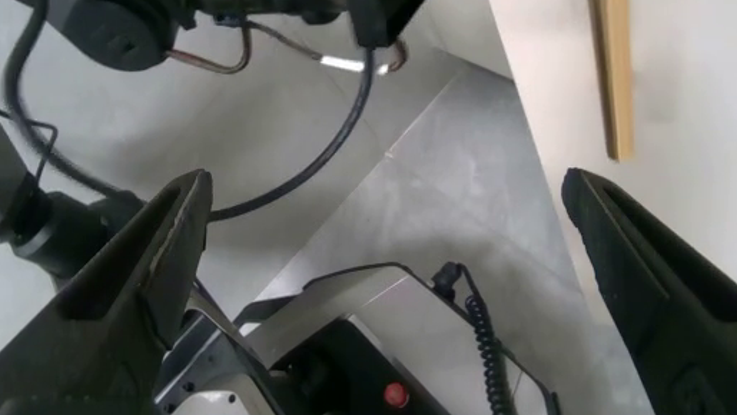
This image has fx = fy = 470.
**Question:** Camera-to-floor @ 474,208 range?
**Answer:** About 87.6 cm

**Question:** Camera-to-pixel 358,236 range?
**Answer:** About 97.5 cm

**Question:** Camera-to-pixel 410,123 range?
**Answer:** About 102.8 cm

**Question:** Camera-to-pixel 441,292 range?
**Answer:** About 81.5 cm

**Question:** Camera-to-pixel 359,298 range?
**Answer:** About 80.5 cm

**Question:** Camera-to-pixel 478,12 range?
**Answer:** About 71.2 cm

**Question:** Range to pixel 432,136?
**Answer:** About 98.9 cm

